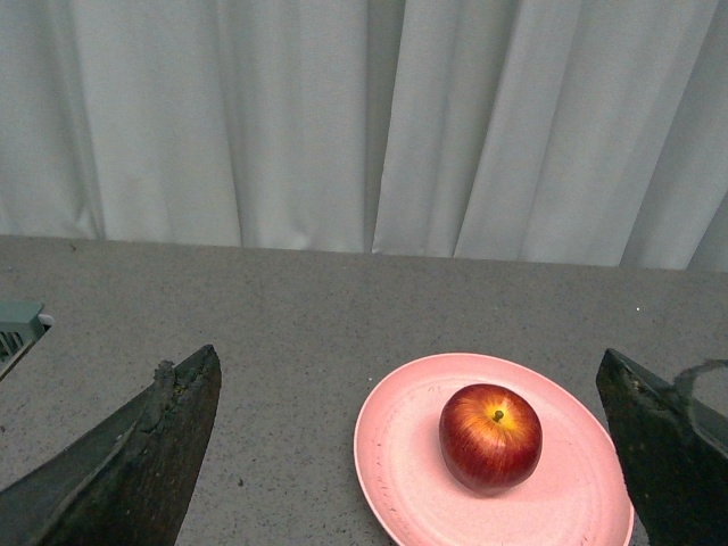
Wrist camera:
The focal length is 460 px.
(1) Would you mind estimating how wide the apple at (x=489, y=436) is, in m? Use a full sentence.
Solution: The span of the apple at (x=489, y=436) from edge to edge is 0.077 meters.
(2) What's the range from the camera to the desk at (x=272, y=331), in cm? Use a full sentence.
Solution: Seen from the camera, the desk at (x=272, y=331) lies at a depth of 53.0 centimeters.
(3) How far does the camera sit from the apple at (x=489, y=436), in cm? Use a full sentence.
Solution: The distance from the camera to the apple at (x=489, y=436) is 33.6 centimeters.
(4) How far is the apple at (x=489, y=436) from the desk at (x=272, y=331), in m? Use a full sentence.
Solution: The apple at (x=489, y=436) and the desk at (x=272, y=331) sit about 0.284 meters from each other.
